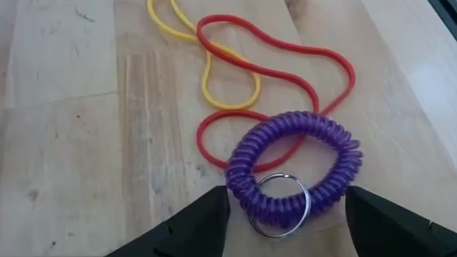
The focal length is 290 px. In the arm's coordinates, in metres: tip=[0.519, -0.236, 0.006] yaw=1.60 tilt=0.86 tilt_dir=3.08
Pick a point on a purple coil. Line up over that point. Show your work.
Purple coil: pixel (278, 212)
Where the gripper would land: (284, 195)
Gap right in the image ≈ -0.003 m
Gap up in the image ≈ -0.007 m
Image right, in the arm's axes = (cos(yaw), sin(yaw)) = (cos(1.60), sin(1.60)) = (-0.029, 1.000)
Image up, in the arm's axes = (-sin(yaw), cos(yaw)) = (-1.000, -0.029)
Move = gap right * image right + gap up * image up = -0.003 * (-0.029, 1.000) + (-0.007) * (-1.000, -0.029) = (0.007, -0.003) m
Goal = tip + move = (0.519, -0.236) + (0.007, -0.003) = (0.526, -0.239) m
Distance to move = sqrt(0.007^2 + (-0.003)^2) = 0.008 m
Lined up to begin with (within 0.02 m)? 0.008 < 0.02, so yes
